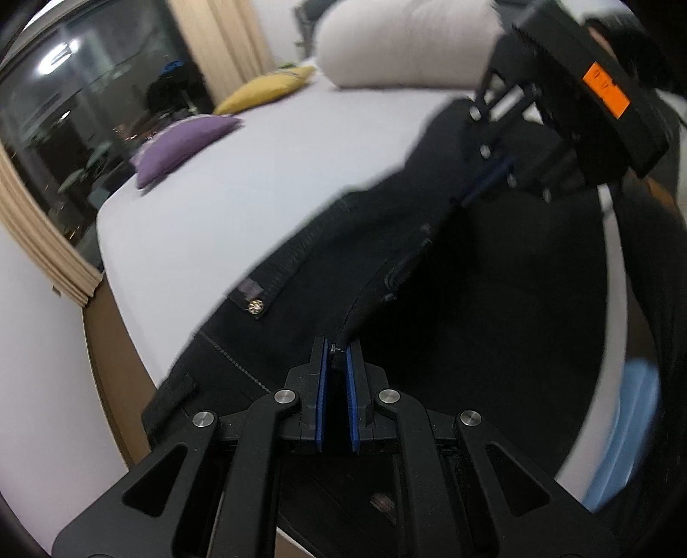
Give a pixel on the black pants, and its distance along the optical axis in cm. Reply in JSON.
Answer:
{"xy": [473, 301], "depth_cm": 18.3}

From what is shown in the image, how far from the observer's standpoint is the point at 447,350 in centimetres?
16.6

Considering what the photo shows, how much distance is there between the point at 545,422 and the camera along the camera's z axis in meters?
0.12

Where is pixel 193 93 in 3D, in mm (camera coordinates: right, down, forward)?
(-1466, -1915, 1857)

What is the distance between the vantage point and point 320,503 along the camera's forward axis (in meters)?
0.12

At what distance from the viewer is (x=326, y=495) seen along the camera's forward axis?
4.86 inches

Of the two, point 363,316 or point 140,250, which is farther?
point 140,250

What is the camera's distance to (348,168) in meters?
0.37

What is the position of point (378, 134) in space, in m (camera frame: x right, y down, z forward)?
(0.074, -0.280, 0.437)

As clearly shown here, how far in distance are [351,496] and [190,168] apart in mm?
829

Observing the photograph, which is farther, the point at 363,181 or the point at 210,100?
the point at 210,100

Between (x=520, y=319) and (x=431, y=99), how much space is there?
24.93 inches

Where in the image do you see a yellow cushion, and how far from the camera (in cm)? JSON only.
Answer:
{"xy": [267, 87], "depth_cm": 84.3}

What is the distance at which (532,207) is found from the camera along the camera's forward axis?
221 mm

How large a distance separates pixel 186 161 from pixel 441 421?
0.95 m

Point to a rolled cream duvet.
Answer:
[407, 43]

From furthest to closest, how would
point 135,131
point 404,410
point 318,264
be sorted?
point 135,131, point 318,264, point 404,410

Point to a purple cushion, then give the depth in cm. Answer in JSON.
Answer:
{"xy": [184, 142], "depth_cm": 64.7}

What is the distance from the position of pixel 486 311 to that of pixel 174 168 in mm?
951

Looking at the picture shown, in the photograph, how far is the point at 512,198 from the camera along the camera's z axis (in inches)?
8.94

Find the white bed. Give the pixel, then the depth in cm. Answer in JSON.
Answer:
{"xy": [215, 194], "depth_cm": 44.9}

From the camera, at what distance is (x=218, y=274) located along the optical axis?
0.30m
